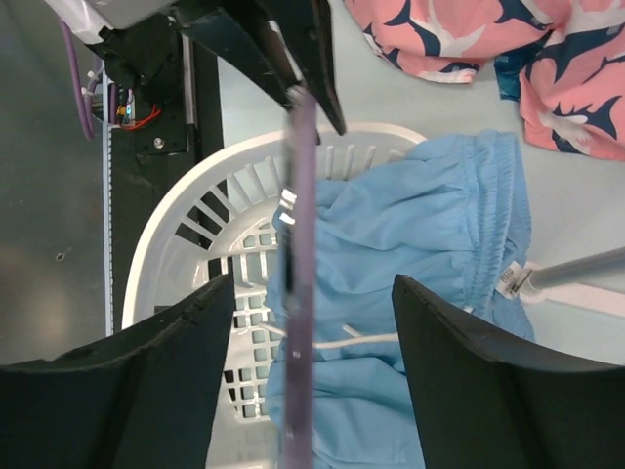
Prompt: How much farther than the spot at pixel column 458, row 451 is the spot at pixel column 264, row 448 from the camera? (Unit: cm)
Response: 31.5 cm

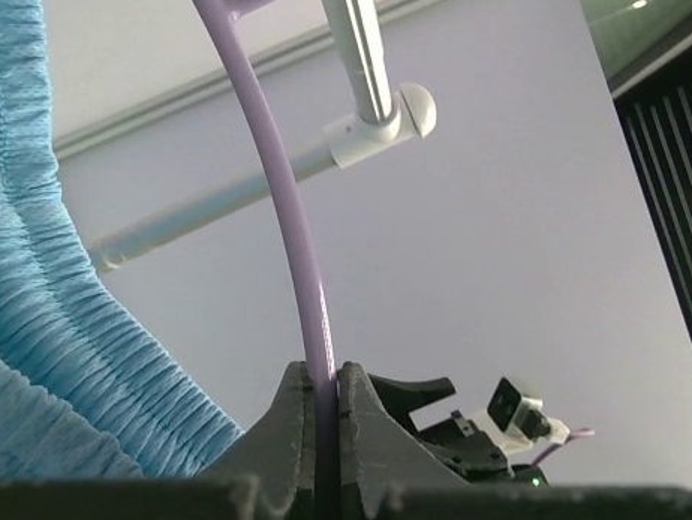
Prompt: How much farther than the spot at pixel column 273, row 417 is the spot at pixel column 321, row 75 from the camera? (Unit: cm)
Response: 85.7 cm

